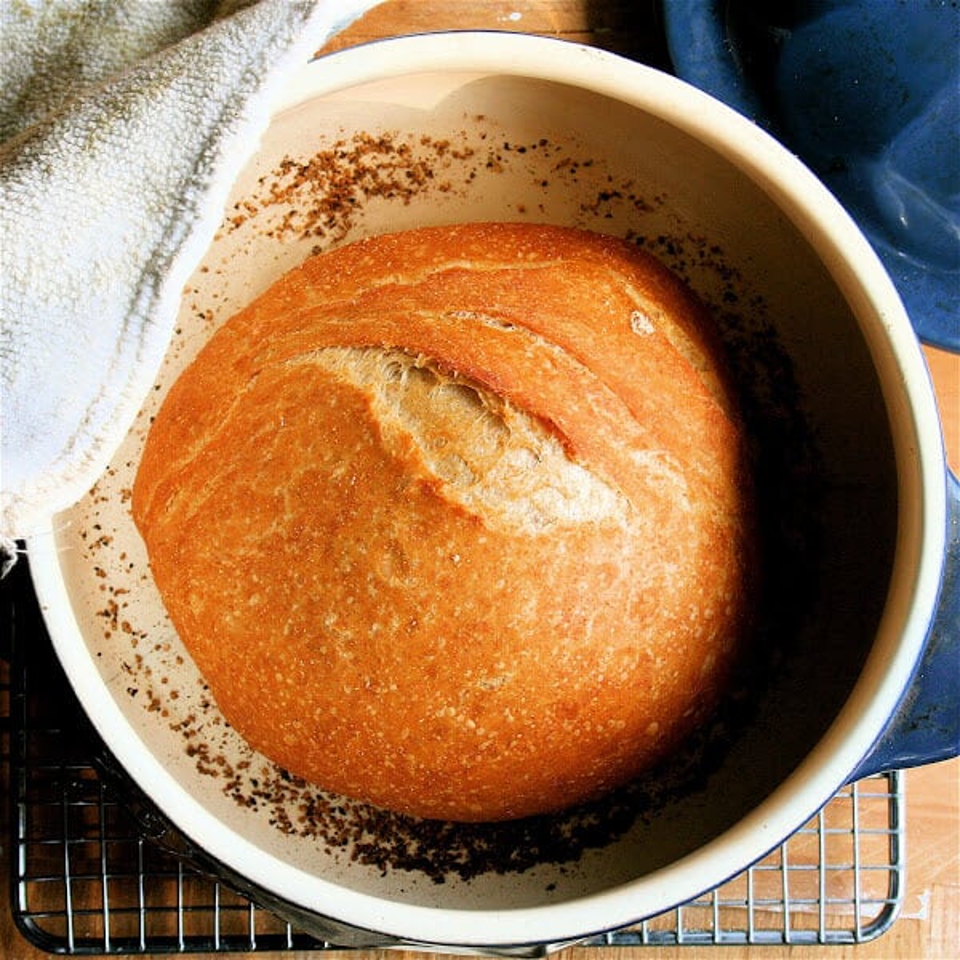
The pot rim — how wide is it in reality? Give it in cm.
From the image, the width of the pot rim is estimated at 25.4 centimeters.
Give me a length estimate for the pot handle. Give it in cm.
The actual length of the pot handle is close to 8.7 centimeters.
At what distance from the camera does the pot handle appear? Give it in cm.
Along the camera's viewing axis, the pot handle is 53.9 centimeters out.
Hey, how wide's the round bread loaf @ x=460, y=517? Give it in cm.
The physical width of the round bread loaf @ x=460, y=517 comes out to 18.3 centimeters.
